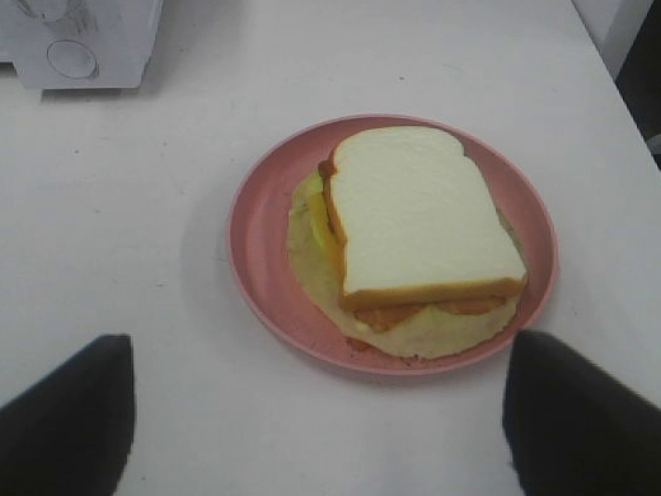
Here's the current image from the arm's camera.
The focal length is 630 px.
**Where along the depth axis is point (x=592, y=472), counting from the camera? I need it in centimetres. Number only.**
9.2

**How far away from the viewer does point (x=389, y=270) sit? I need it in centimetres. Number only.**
36.5

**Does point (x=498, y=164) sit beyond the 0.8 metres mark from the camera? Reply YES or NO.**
NO

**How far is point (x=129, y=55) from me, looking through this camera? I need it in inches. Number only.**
18.8

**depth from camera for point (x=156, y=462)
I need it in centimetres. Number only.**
34.8

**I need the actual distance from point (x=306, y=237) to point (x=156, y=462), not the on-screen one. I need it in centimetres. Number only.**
15.7

